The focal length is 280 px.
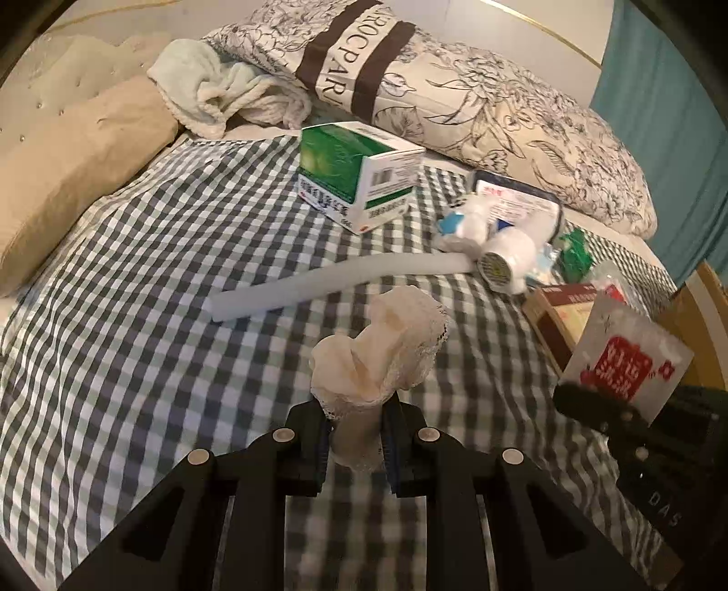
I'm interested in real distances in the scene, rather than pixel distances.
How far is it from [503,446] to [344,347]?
0.422ft

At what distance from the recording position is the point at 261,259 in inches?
8.21

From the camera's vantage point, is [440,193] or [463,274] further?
[440,193]

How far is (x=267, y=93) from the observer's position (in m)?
0.375

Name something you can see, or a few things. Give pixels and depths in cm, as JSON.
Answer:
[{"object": "bed", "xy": [159, 273], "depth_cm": 18.1}, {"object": "white tube", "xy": [328, 284], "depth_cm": 20.0}, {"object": "cream gauze roll", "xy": [382, 346], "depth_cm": 9.0}, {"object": "green box", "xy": [355, 168], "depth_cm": 20.0}]

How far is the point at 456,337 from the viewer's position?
0.183m

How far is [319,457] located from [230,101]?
0.558m

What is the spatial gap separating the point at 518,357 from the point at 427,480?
0.157 metres

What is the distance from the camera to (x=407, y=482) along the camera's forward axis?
65mm

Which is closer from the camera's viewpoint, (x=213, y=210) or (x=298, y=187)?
(x=213, y=210)

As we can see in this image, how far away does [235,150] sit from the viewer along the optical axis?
25.5 centimetres

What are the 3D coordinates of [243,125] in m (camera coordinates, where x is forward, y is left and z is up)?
(0.441, 0.222, 0.373)

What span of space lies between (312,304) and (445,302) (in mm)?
97

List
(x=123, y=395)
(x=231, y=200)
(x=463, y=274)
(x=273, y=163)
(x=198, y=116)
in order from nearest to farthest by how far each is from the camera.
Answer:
(x=123, y=395)
(x=463, y=274)
(x=231, y=200)
(x=273, y=163)
(x=198, y=116)

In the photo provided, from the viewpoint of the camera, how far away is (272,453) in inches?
2.76

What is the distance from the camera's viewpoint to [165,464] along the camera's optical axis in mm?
106

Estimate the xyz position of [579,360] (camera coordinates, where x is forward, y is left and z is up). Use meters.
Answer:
(0.111, -0.120, -0.026)

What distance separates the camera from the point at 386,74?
302 millimetres
